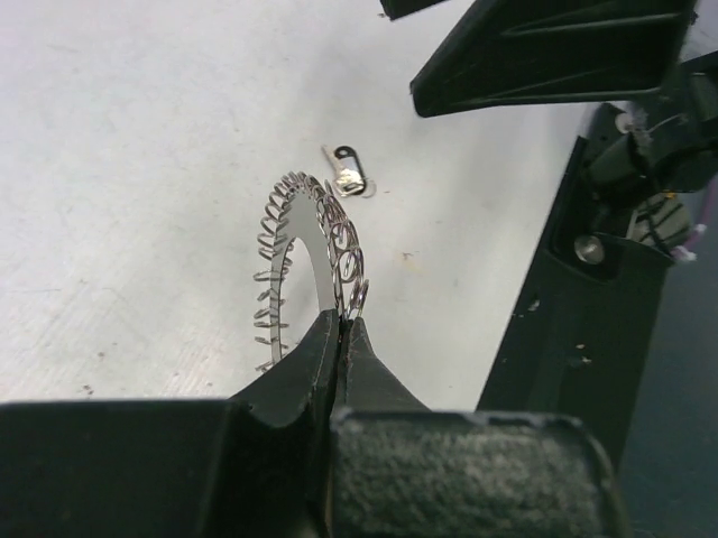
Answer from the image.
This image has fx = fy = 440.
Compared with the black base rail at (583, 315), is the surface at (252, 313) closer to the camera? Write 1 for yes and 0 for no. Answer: 1
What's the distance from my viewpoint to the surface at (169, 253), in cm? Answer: 34.2 cm.
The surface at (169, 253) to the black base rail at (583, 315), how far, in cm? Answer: 36.0 cm.
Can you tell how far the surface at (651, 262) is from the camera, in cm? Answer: 42.8 cm.
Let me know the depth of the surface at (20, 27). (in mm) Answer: 371 mm.
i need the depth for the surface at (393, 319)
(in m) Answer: 0.362 m.
